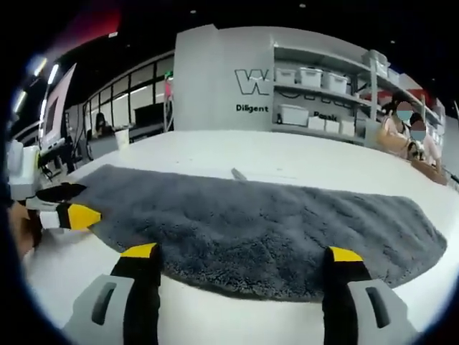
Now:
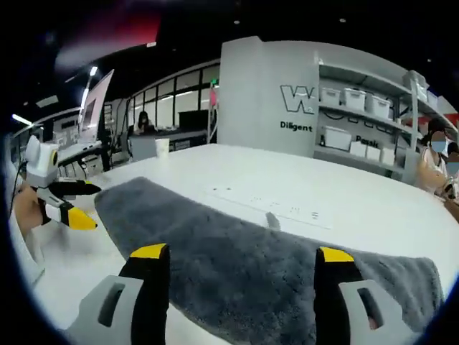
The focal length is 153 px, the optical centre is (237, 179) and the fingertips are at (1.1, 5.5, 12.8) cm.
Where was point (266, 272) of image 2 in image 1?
[241, 212]
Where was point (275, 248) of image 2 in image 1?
[246, 192]
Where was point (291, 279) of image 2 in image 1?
[269, 214]
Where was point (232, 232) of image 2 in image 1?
[199, 188]
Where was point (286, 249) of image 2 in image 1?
[257, 191]
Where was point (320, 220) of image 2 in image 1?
[286, 172]
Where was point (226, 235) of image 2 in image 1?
[195, 190]
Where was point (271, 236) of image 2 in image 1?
[239, 184]
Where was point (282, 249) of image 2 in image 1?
[253, 193]
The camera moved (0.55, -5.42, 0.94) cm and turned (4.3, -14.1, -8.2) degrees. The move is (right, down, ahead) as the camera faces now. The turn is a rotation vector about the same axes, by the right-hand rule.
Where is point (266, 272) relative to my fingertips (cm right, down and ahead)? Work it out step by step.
In image 1: (241, 212)
Lens distortion: too large to triangulate
Depth ≈ 14.9 cm
Right of the camera ≈ 3.3 cm
Down from the camera ≈ 10.7 cm
Offset = (right, down, depth) − fingertips = (3.3, 10.7, 14.9) − (1.1, 5.5, 12.8) = (2.2, 5.2, 2.1) cm
If I closed now, would that point be between the fingertips? no
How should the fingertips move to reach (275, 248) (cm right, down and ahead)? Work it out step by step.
In image 1: (246, 192)
Lens distortion: too large to triangulate
Depth ≈ 18.7 cm
Right of the camera ≈ 5.2 cm
Down from the camera ≈ 9.3 cm
Offset = (right, down, depth) − fingertips = (5.2, 9.3, 18.7) − (1.1, 5.5, 12.8) = (4.1, 3.8, 5.9) cm
If I closed now, would that point be between the fingertips? no
